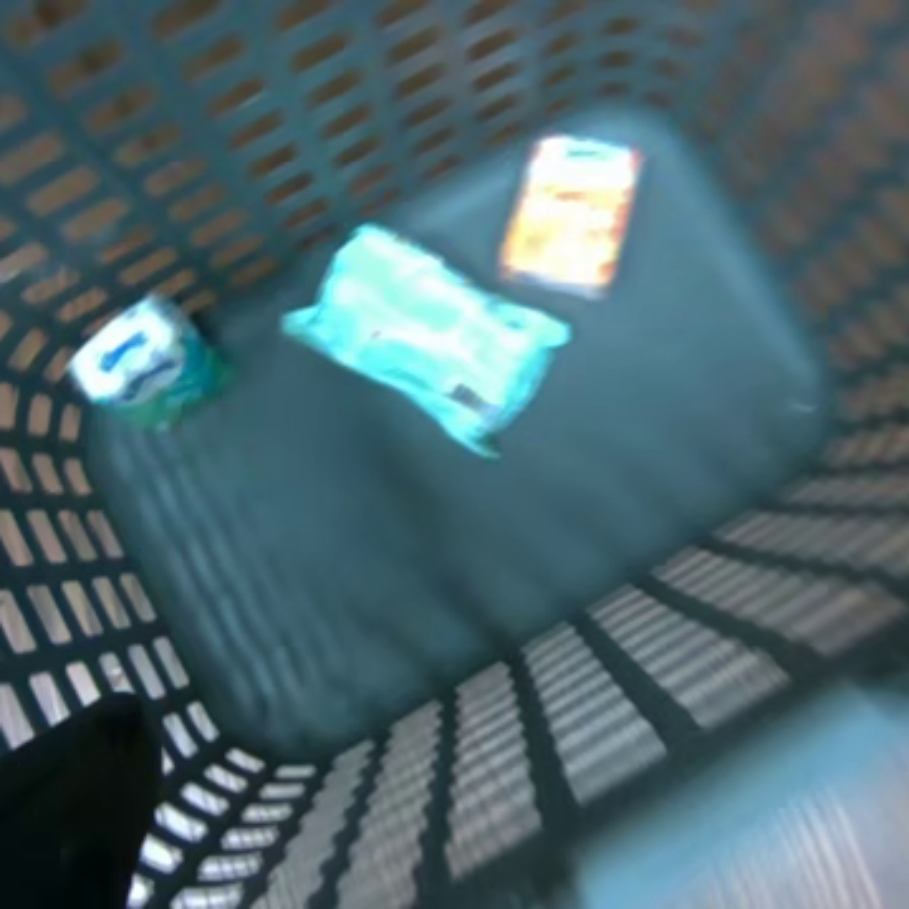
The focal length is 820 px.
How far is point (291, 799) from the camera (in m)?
0.367
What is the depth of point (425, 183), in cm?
42.7
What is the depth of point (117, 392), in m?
0.364
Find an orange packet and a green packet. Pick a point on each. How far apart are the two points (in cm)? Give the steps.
Orange packet: at (569, 218), depth ~ 42.1 cm
Green packet: at (407, 324), depth ~ 41.0 cm
Difference in the image plane ~ 9.9 cm
Depth difference = 42.1 - 41.0 = 1.1 cm
Straight-line distance = sqrt(difference in the image plane**2 + depth difference**2) = sqrt(9.9**2 + 1.1**2) = 10.0 cm
